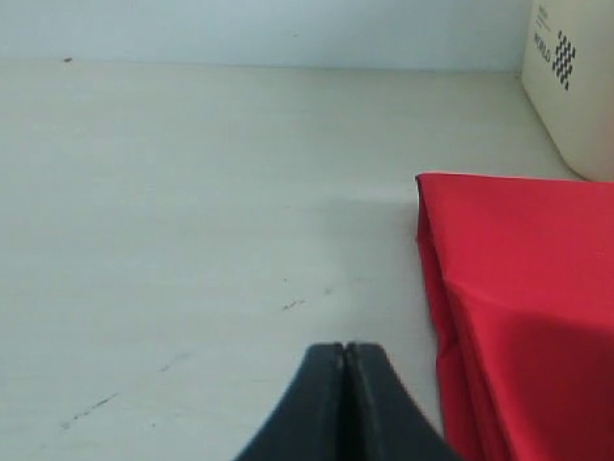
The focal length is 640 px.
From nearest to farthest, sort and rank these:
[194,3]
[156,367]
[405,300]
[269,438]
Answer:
1. [269,438]
2. [156,367]
3. [405,300]
4. [194,3]

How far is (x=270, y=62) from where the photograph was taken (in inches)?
25.16

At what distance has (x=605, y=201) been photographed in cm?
39.4

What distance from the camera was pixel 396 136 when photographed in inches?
20.71

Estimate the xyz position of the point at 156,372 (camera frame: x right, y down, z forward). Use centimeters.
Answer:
(-7.5, 7.1, 32.9)

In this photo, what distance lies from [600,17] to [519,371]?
264 mm

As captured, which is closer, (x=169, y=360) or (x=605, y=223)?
(x=169, y=360)

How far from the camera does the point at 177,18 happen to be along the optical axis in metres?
0.616

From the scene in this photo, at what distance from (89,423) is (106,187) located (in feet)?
0.665

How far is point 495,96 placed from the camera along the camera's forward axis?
0.588 meters

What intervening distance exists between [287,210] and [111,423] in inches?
7.36

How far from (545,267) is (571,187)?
0.083m

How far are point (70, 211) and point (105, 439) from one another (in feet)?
0.625

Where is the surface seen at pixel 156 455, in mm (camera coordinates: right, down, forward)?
(-66, 99, 291)

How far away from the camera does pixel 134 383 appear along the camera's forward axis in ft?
1.062

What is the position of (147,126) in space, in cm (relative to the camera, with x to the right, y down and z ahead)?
(-13.1, -8.6, 53.9)

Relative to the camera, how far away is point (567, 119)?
1.574 ft

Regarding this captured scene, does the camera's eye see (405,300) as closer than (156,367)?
No

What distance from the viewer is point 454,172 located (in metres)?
0.485

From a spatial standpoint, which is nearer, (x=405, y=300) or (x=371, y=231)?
(x=405, y=300)

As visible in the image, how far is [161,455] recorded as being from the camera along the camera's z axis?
291mm

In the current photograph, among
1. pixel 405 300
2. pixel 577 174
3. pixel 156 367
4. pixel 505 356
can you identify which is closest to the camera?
pixel 505 356

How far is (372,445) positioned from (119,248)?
0.352 metres
